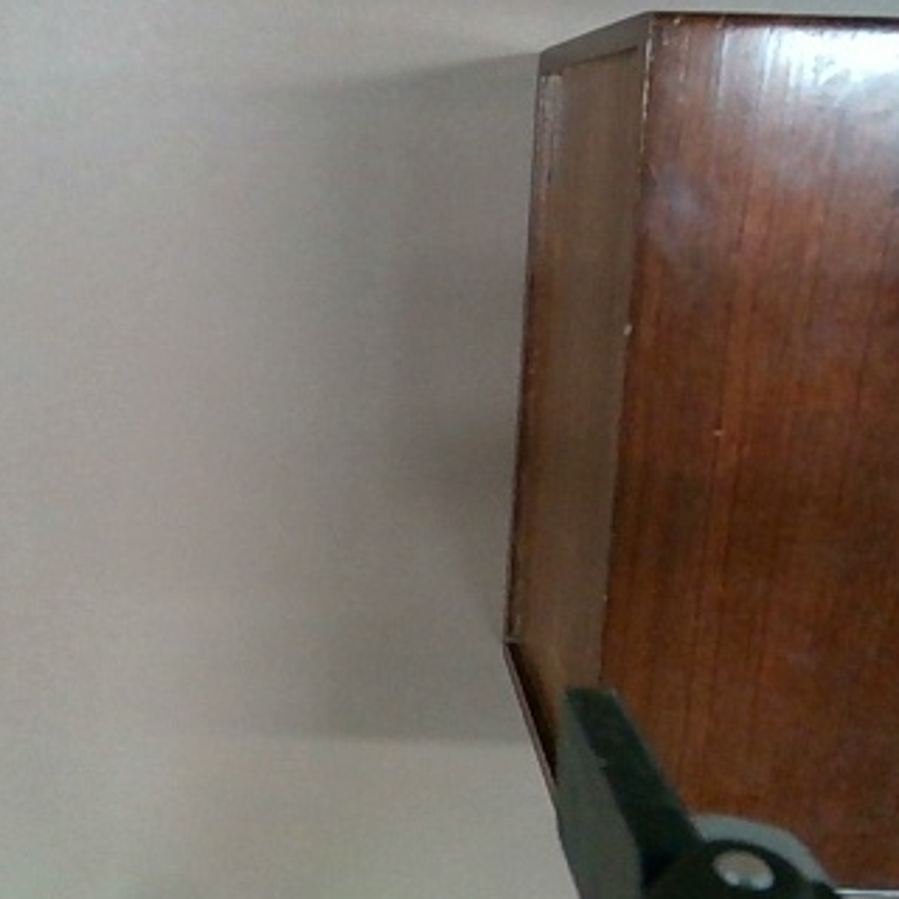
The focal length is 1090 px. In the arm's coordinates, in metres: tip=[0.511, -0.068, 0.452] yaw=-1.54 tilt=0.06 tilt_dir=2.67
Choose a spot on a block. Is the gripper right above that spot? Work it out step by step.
Block: at (855, 442)
Where the gripper would land: (314, 327)
Gap right in the picture ≈ 0.207 m
Gap up in the picture ≈ -0.016 m
Picture right, in the arm's axes = (cos(yaw), sin(yaw)) = (cos(-1.54), sin(-1.54)) = (0.031, -1.000)
Picture up, in the arm's axes = (-sin(yaw), cos(yaw)) = (1.000, 0.031)
Move = gap right * picture right + gap up * picture up = 0.207 * (0.031, -1.000) + (-0.016) * (1.000, 0.031) = (-0.010, -0.207) m
Target = tip + move = (0.511, -0.068) + (-0.010, -0.207) = (0.501, -0.275) m
Distance to move = sqrt((-0.010)^2 + (-0.207)^2) = 0.207 m
Lined up (within 0.02 m)? 0.207 >= 0.02, so no
